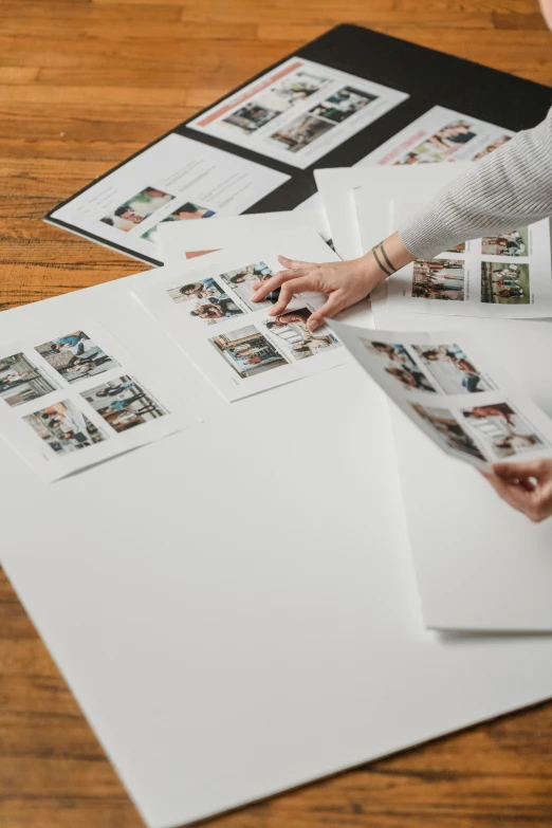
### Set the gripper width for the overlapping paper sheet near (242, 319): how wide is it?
It's about 23 centimeters across.

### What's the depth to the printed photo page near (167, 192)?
Somewhere near 168 centimeters.

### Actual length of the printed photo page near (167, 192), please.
I make the printed photo page near (167, 192) about 28 centimeters.

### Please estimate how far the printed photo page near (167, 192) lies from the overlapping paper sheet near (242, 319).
I'd say 27 centimeters.

